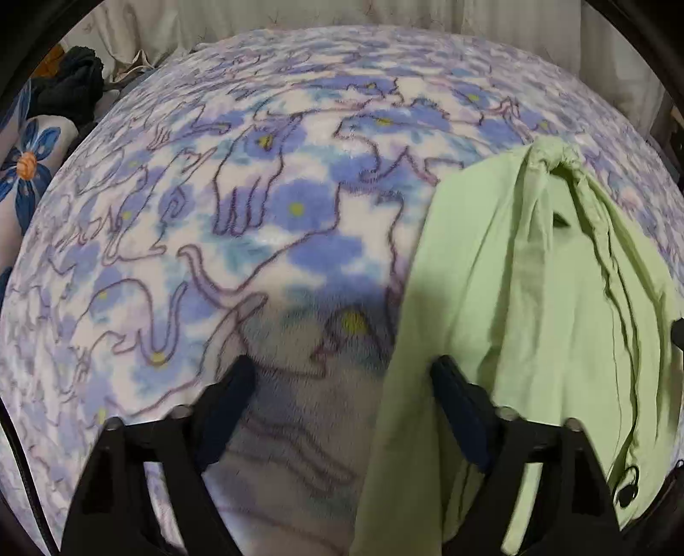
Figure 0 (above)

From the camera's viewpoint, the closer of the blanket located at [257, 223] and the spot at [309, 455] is the spot at [309, 455].
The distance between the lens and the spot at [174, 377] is 0.113m.
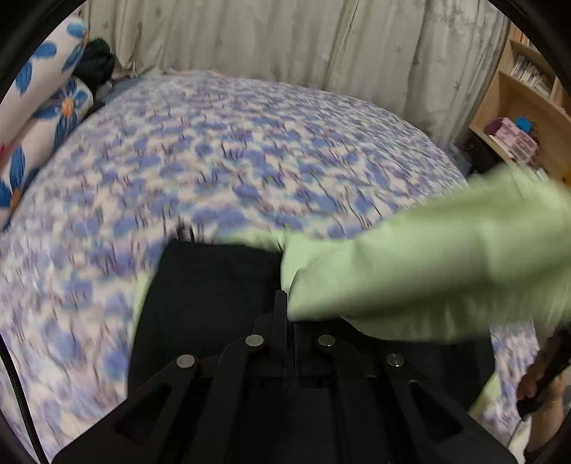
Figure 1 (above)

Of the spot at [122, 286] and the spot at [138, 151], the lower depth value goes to the spot at [122, 286].
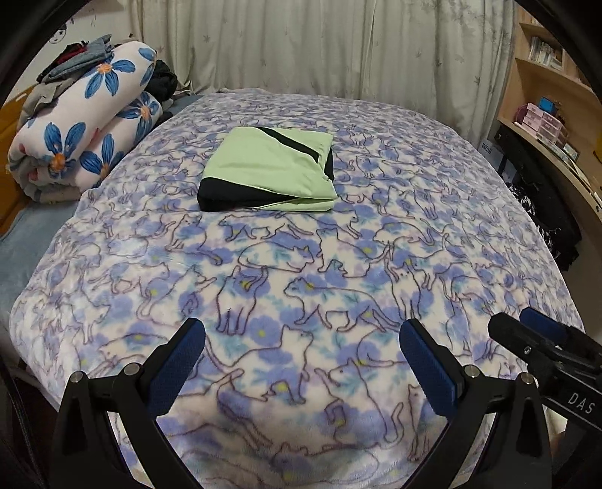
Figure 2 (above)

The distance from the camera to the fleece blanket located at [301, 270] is 0.344m.
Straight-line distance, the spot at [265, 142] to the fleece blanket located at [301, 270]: 0.369m.
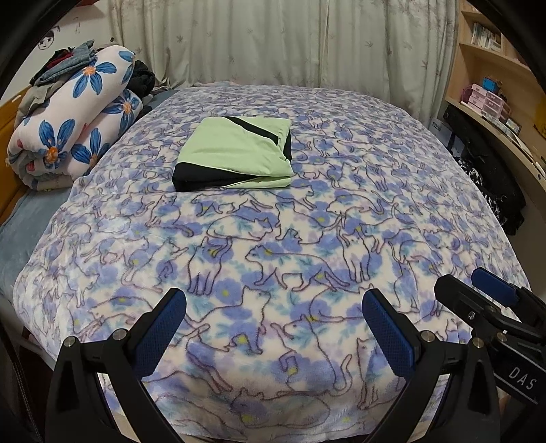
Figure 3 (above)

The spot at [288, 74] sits 1.116m from the camera.
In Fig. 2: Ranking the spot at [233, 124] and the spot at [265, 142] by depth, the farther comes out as the spot at [233, 124].
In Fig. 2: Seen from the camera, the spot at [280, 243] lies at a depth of 0.376m.
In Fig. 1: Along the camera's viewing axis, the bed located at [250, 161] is 0.411m out.
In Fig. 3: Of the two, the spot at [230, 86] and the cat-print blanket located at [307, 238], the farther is the spot at [230, 86].
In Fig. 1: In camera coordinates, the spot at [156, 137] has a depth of 0.403m.
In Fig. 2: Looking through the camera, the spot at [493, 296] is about 0.327m away.
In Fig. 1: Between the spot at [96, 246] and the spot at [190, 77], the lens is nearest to the spot at [96, 246].
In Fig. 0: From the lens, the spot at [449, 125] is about 0.165m away.
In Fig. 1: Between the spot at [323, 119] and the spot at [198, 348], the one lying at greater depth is the spot at [323, 119].
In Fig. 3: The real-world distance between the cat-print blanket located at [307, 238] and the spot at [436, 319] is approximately 0.275m.
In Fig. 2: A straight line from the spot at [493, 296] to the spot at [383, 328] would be 0.266m long.
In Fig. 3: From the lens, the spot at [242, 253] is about 0.333m away.
